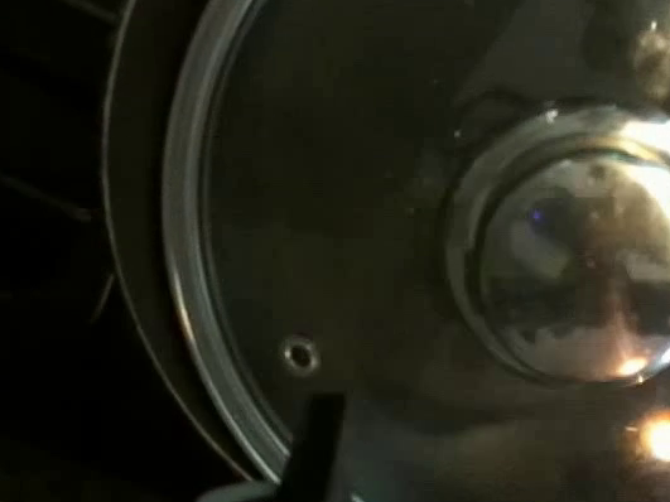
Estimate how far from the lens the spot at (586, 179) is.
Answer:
Approx. 191 mm
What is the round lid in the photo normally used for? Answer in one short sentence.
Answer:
It is used to cover a pan while food cooks.
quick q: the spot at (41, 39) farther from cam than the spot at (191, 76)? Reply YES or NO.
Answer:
YES
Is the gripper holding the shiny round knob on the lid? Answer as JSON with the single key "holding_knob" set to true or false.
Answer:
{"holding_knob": false}
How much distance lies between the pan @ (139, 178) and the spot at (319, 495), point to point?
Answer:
Approx. 102 mm
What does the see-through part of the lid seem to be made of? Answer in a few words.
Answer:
Clear glass
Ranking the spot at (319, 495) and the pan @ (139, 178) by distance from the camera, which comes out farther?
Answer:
The pan @ (139, 178)
